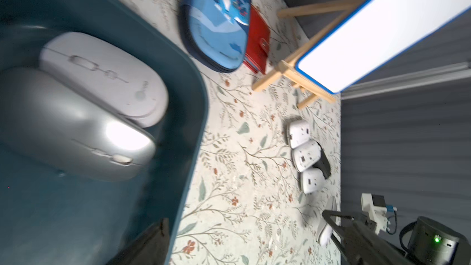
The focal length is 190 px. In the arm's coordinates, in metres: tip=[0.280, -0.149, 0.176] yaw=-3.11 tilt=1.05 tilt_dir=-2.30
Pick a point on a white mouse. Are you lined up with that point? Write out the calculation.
White mouse: at (96, 68)
Where the gripper would land if it went straight down: (139, 200)
Error right in the image ≈ -0.053 m
Error up in the image ≈ 0.107 m
Image right, in the arm's axes = (cos(yaw), sin(yaw)) = (cos(-3.11), sin(-3.11)) = (-1.000, -0.032)
Image up, in the arm's axes = (-sin(yaw), cos(yaw)) = (0.032, -1.000)
Move = error right × image right + error up × image up = -0.053 × (-1.000, -0.032) + 0.107 × (0.032, -1.000) = (0.056, -0.105) m
Goal = tip + move = (0.280, -0.149) + (0.056, -0.105) = (0.336, -0.254) m
Length of the move = √(0.056² + (-0.105)²) = 0.119 m
Lined up (within 0.02 m)? 0.119 ≥ 0.02, so no
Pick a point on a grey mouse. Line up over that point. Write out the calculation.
Grey mouse: at (51, 124)
Where the gripper would land if it went straight down: (139, 200)
Error right in the image ≈ -0.072 m
Error up in the image ≈ 0.056 m
Image right, in the arm's axes = (cos(yaw), sin(yaw)) = (cos(-3.11), sin(-3.11)) = (-1.000, -0.032)
Image up, in the arm's axes = (-sin(yaw), cos(yaw)) = (0.032, -1.000)
Move = error right × image right + error up × image up = -0.072 × (-1.000, -0.032) + 0.056 × (0.032, -1.000) = (0.074, -0.054) m
Goal = tip + move = (0.280, -0.149) + (0.074, -0.054) = (0.354, -0.203) m
Length of the move = √(0.074² + (-0.054)²) = 0.092 m
Lined up before the move (within 0.02 m)? 0.092 ≥ 0.02, so no
